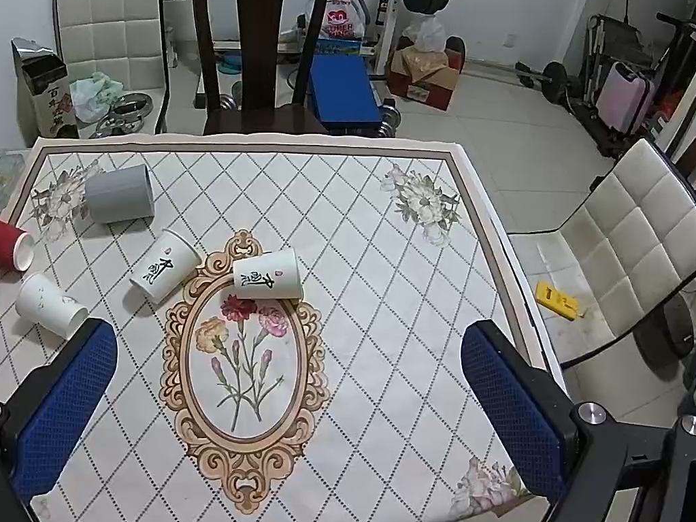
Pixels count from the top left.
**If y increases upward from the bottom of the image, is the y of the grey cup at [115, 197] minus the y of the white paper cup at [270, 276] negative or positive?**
positive

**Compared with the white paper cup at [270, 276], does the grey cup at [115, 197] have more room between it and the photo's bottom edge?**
yes

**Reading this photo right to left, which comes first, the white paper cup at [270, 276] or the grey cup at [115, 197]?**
the white paper cup

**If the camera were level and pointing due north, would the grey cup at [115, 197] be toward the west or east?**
west

